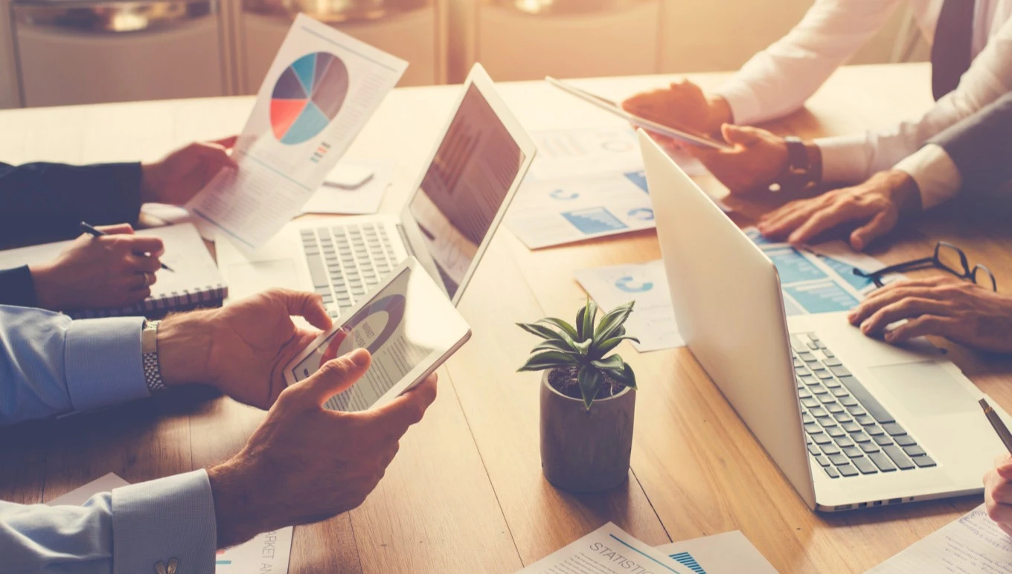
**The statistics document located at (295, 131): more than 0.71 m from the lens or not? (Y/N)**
Y

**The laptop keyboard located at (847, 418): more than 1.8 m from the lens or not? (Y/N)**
N

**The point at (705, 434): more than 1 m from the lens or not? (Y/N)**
Y

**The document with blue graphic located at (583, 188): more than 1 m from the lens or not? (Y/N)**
Y

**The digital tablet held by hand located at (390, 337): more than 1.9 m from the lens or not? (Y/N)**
N

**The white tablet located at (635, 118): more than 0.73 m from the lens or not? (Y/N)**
Y

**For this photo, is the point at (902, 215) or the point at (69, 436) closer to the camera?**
the point at (69, 436)

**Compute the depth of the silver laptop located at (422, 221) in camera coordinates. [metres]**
approximately 1.62 m

